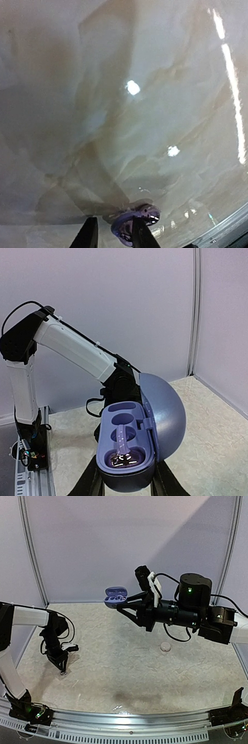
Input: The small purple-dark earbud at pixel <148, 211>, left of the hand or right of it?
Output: right
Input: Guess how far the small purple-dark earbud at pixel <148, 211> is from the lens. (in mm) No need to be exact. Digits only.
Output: 102
